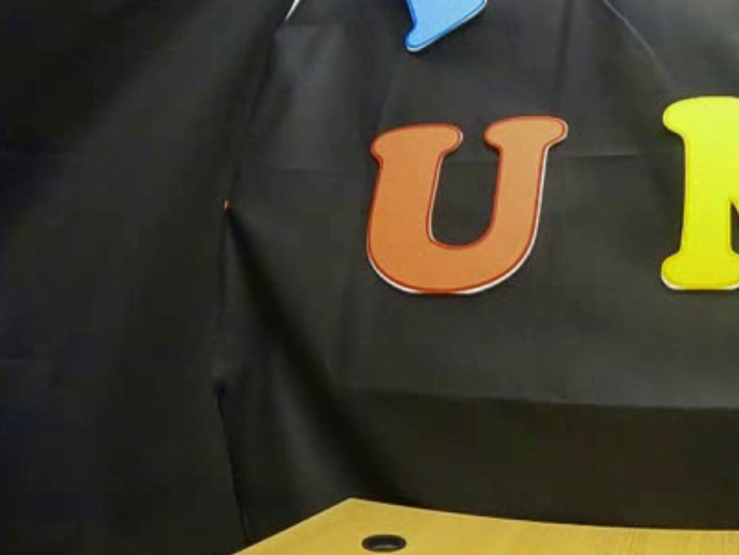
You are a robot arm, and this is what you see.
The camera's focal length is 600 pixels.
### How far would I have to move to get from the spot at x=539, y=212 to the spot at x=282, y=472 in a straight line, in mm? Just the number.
559

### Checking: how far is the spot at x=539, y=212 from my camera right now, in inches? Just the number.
28

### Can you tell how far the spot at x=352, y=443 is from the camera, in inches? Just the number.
32

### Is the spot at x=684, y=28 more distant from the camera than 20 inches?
yes

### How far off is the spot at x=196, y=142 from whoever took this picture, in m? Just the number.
0.87

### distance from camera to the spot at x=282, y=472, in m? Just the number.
0.85

